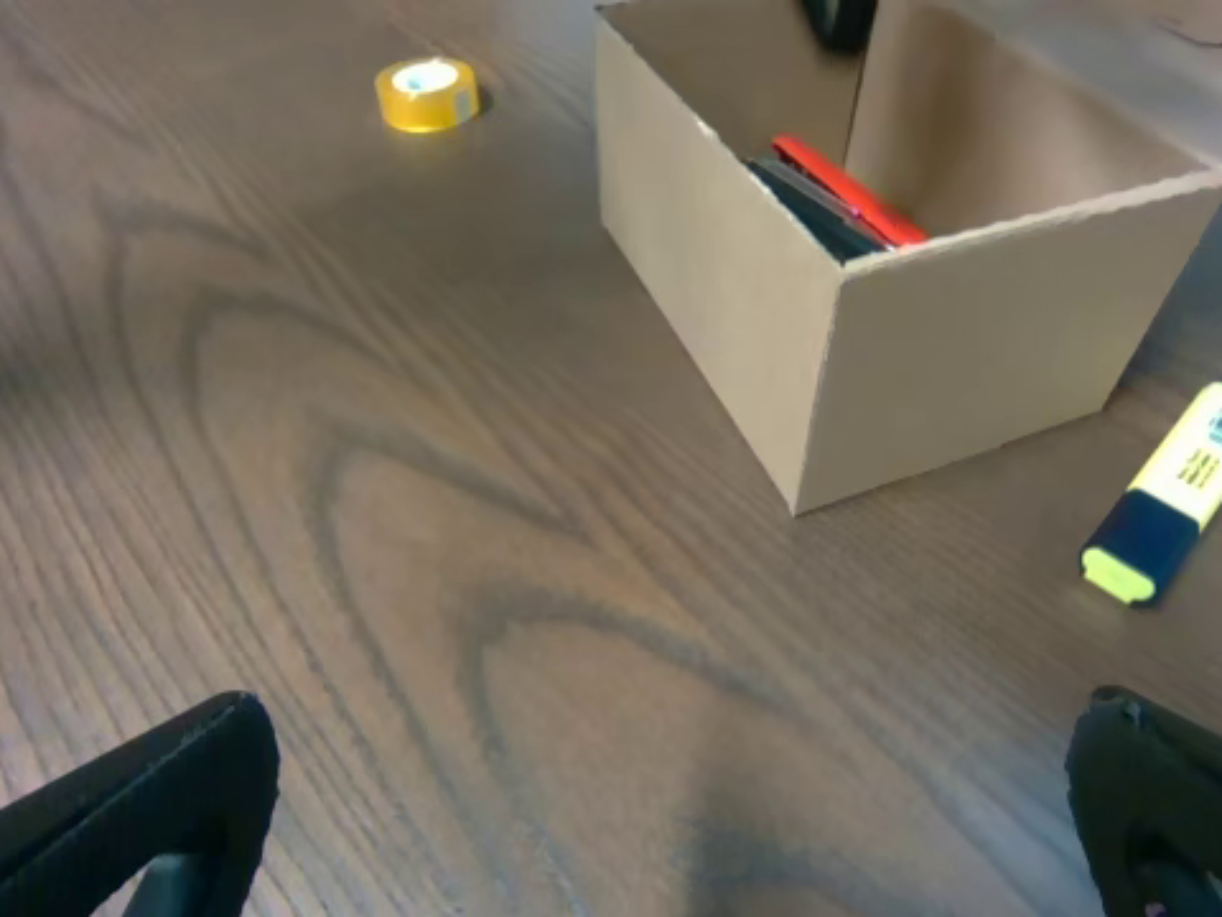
> Does dragging the yellow tape roll located at column 423, row 87 rightward take it away from the middle of the image?
No.
> If you stood where the camera is, facing the same way, which way, left or right, would you turn your head to look straight at the yellow tape roll located at column 423, row 87?
Left.
> Which side of centre would the yellow highlighter located at column 1141, row 543 appear on in a copy of this photo wrongly mirrored left-to-right once, left or right?
Left.
